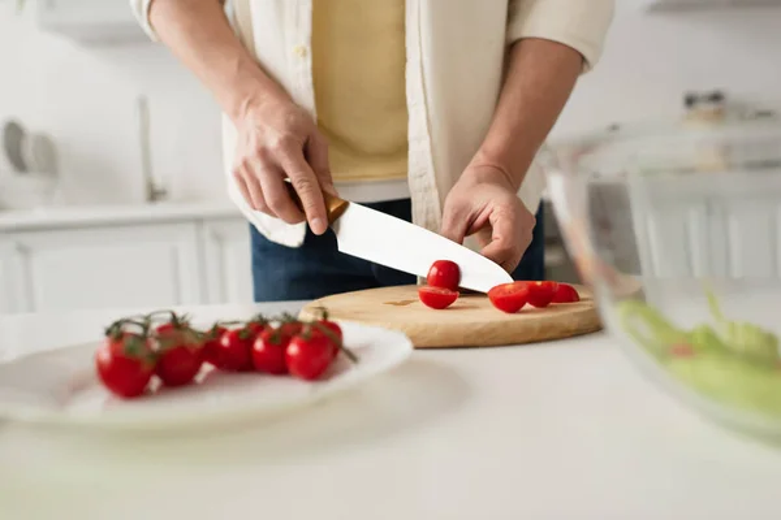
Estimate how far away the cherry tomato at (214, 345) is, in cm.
45.2
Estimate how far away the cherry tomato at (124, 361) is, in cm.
39.6
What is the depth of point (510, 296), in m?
0.683
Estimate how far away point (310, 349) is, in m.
0.430
